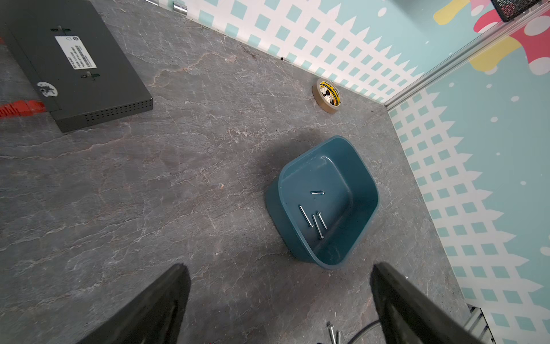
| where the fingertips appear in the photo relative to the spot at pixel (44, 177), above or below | Below. |
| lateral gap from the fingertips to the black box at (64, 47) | 250 millimeters left. |
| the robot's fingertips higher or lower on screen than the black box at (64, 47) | Lower. |
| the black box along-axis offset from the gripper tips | 197 millimeters. |
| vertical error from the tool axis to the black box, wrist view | 104 millimeters up. |
